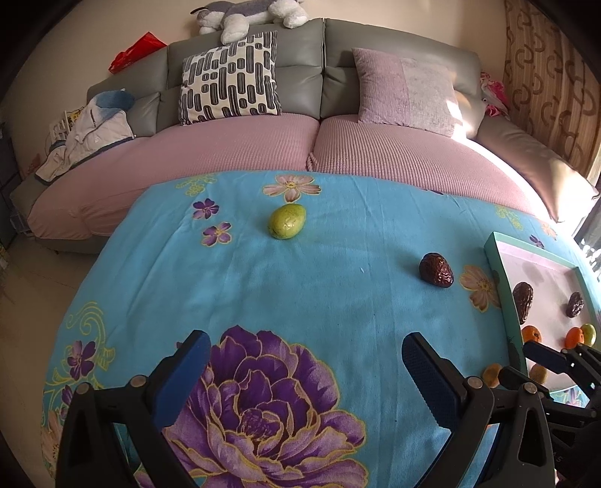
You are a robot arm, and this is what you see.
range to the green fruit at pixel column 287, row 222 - 260 mm
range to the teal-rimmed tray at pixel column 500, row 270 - 214 mm
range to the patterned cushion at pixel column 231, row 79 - 571 mm
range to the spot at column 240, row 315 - 208 mm
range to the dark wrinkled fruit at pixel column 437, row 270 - 219 mm
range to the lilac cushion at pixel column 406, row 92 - 545 mm
